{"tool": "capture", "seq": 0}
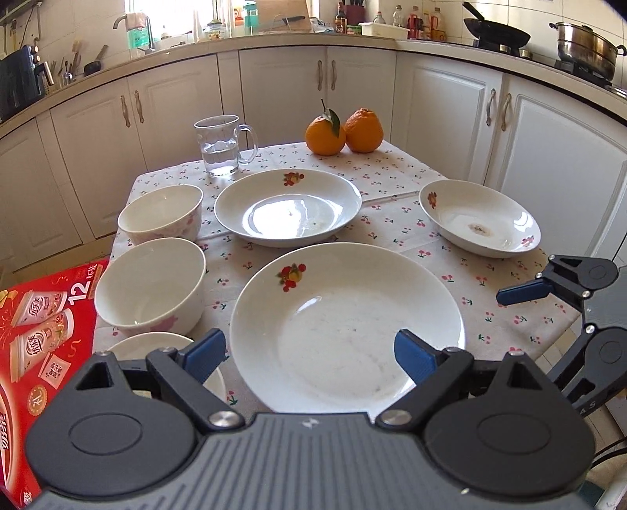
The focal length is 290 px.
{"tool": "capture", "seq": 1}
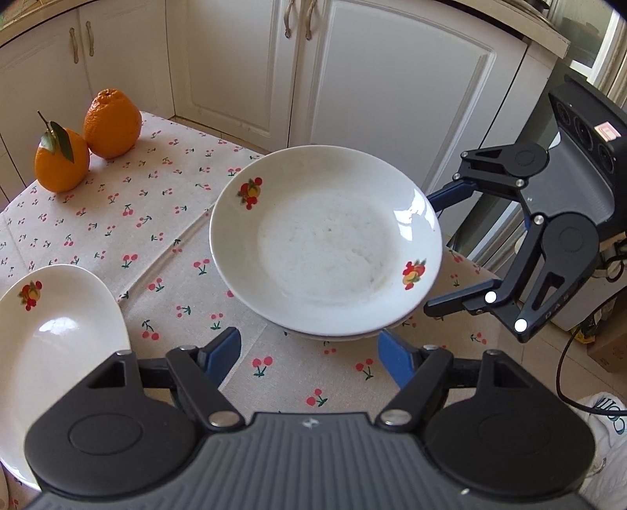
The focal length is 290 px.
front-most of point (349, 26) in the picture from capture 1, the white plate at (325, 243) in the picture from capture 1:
The white plate at (325, 243) in the picture from capture 1.
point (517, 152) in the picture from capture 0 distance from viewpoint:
76cm.
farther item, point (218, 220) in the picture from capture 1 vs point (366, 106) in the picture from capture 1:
Point (366, 106) in the picture from capture 1.
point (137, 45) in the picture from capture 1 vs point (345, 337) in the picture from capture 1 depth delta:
56cm.
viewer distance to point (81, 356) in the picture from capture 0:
24cm.
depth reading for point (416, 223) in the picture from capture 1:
23cm.
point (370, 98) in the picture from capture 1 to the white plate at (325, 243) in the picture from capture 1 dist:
68cm.
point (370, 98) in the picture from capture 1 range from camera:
72cm.
